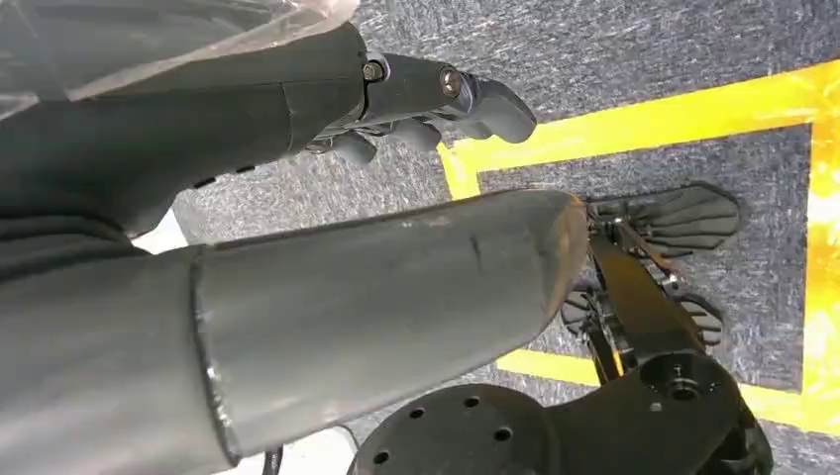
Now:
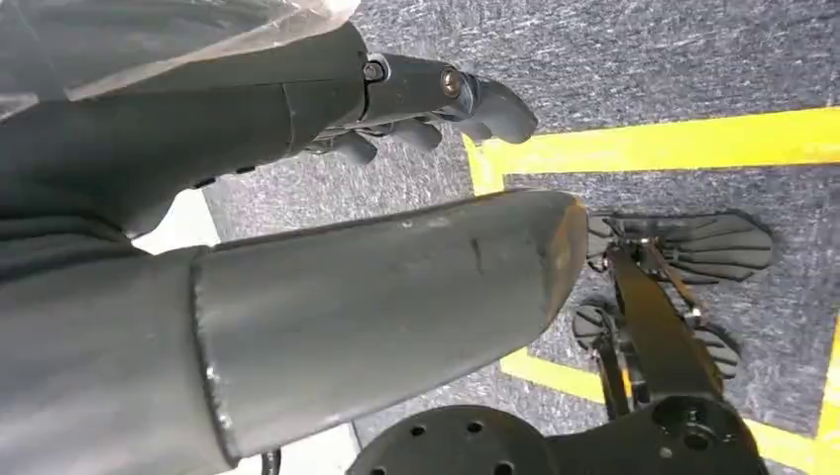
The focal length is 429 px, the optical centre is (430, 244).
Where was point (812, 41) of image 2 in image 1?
[747, 16]
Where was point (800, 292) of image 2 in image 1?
[769, 253]
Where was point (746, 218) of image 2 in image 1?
[710, 188]
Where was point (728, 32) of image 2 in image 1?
[671, 15]
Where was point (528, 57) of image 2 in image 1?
[488, 57]
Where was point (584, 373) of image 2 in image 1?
[578, 359]
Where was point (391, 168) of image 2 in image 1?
[367, 179]
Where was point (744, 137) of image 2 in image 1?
[698, 111]
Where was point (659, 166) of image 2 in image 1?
[623, 148]
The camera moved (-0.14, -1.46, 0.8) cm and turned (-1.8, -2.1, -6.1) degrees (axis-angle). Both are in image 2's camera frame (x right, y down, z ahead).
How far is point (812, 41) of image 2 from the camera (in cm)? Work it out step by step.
Same point in image 1: (747, 16)
Lens distortion: small
With the camera's turn undone = (747, 16) rotated by (1.8, 2.1, 6.1) degrees = (802, 29)
Shift in y = 29 − 41 = -12 px
Pixels from centre = 29 − 244 = -215 px
Depth = (focal length × move down − pixels from centre × move ahead) ÷ shift = (429 × (-1.46) − (-215) × 0.8) ÷ (-12) = (-626.34 − (-172)) ÷ (-12) = -454.34 ÷ (-12) = 37.9 cm
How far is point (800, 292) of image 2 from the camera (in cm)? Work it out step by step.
Same point in image 1: (769, 253)
Lens distortion: small
With the camera's turn undone = (769, 253) rotated by (1.8, 2.1, 6.1) degrees = (792, 277)
Shift in y = 277 − 292 = -15 px
Pixels from centre = 277 − 244 = 33 px
Depth = (focal length × move down − pixels from centre × move ahead) ÷ shift = (429 × (-1.46) − 33 × 0.8) ÷ (-15) = (-626.34 − 26.4) ÷ (-15) = -652.74 ÷ (-15) = 43.5 cm
